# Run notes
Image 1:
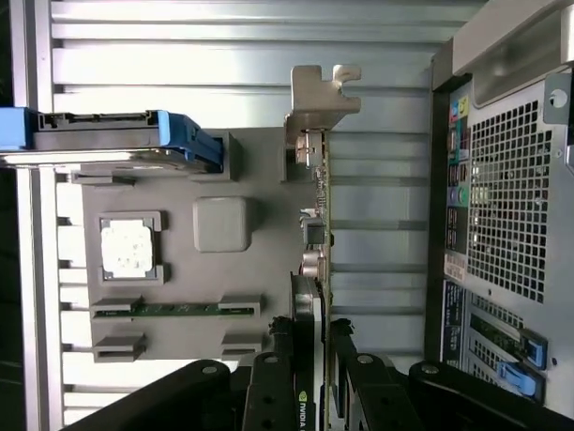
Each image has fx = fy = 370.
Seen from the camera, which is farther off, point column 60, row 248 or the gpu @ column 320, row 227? point column 60, row 248
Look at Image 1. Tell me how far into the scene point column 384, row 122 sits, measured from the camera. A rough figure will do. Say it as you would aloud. three hundred twenty-nine millimetres
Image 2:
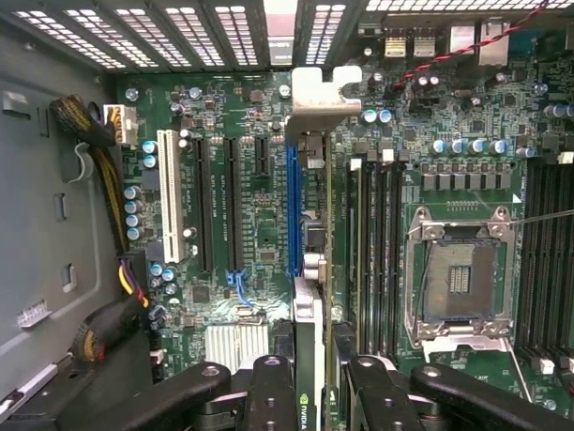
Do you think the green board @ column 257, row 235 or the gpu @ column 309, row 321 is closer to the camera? the gpu
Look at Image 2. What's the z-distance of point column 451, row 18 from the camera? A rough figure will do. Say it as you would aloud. two hundred ten millimetres
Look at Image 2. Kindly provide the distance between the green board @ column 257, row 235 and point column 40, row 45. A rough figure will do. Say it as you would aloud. one hundred fifty-eight millimetres
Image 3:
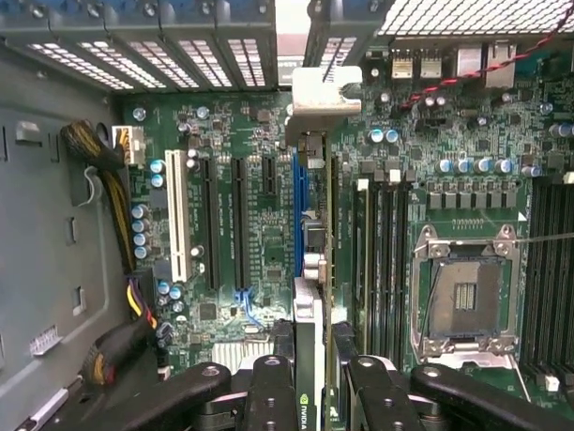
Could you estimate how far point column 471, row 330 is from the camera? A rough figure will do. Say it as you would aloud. two hundred sixty-two millimetres
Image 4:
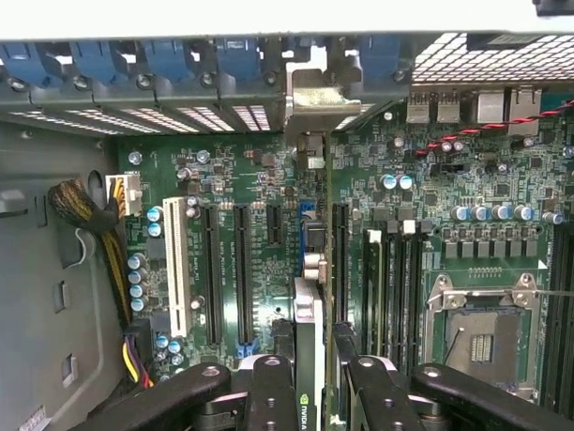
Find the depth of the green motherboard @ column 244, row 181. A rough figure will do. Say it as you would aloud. two hundred thirty-one millimetres
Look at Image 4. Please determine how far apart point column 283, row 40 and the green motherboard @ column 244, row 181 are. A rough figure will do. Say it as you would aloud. one hundred twenty-five millimetres
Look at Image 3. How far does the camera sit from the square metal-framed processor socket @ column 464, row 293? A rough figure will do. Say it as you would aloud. two hundred sixty millimetres
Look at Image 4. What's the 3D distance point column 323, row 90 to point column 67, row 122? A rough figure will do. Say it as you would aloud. one hundred twelve millimetres
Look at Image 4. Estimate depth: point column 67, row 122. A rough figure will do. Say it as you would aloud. one hundred fifty-seven millimetres
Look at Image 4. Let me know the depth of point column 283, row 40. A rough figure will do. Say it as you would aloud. one hundred thirteen millimetres
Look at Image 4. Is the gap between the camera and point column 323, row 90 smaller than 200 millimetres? yes
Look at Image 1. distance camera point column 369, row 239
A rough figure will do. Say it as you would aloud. three hundred thirty-seven millimetres
